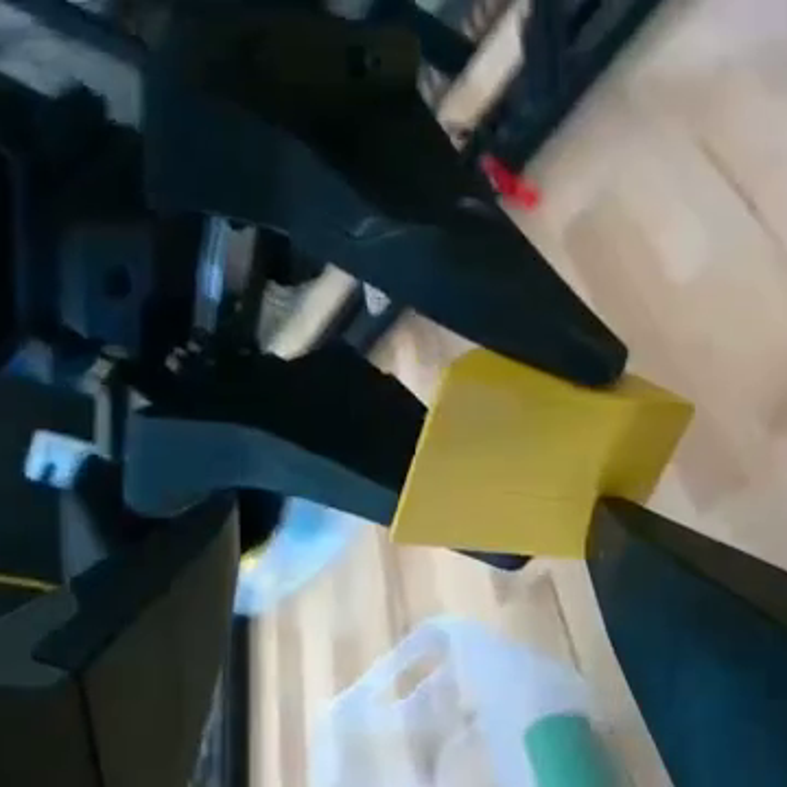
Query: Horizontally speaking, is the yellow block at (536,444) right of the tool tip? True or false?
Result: true
